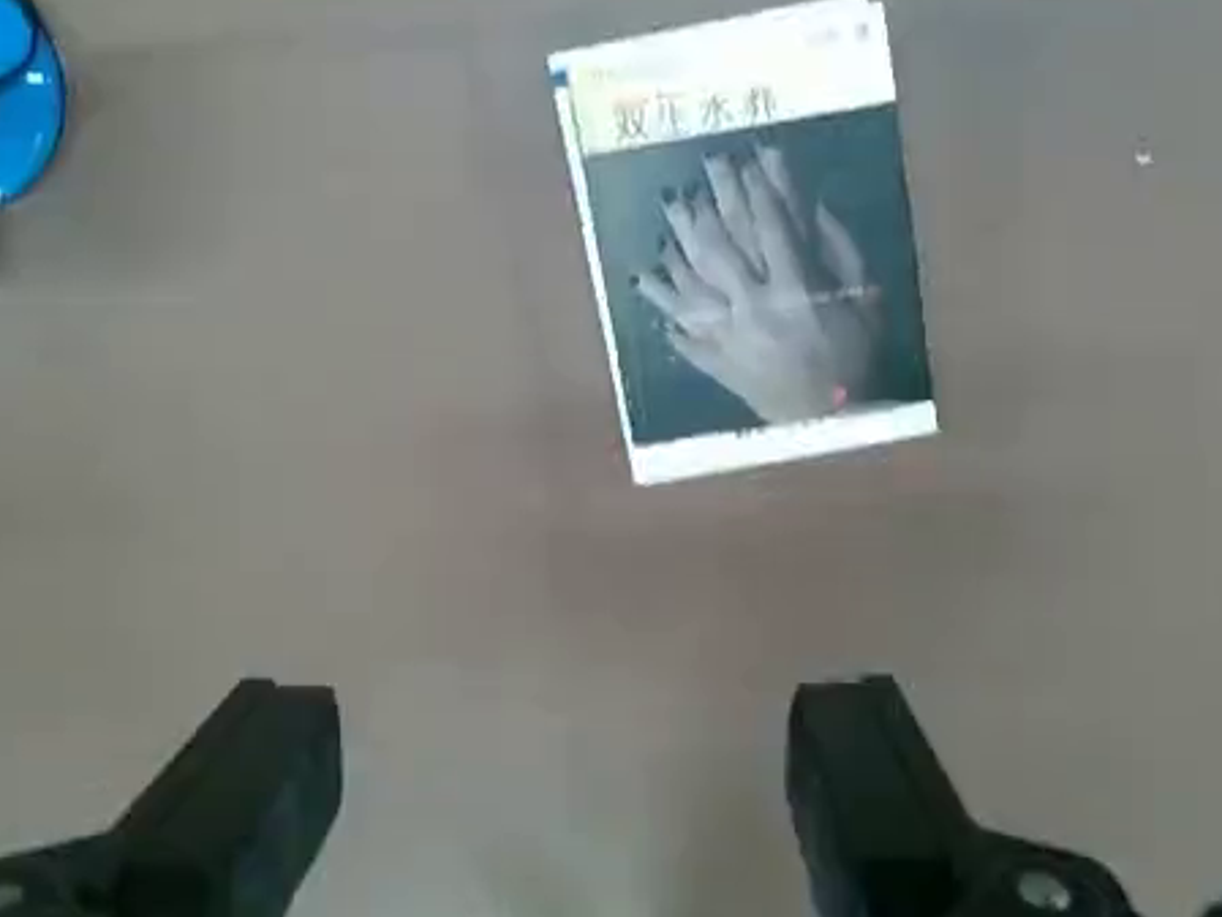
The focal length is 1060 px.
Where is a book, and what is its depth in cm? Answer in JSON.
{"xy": [730, 145], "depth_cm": 54.8}
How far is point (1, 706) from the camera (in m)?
0.683
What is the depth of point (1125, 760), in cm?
65.7
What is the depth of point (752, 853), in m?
0.678
